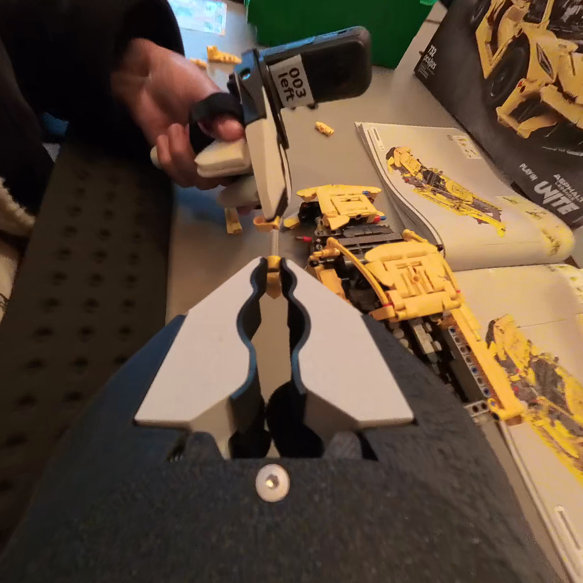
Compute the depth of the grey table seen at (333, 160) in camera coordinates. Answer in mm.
370 millimeters
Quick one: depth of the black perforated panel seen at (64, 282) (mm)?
194 millimeters
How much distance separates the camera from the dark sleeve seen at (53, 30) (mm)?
208 millimeters
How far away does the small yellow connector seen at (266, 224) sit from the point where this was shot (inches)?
6.7 inches
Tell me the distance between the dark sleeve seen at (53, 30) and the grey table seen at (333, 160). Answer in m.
0.292 meters
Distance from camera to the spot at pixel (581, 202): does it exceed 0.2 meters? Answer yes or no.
yes
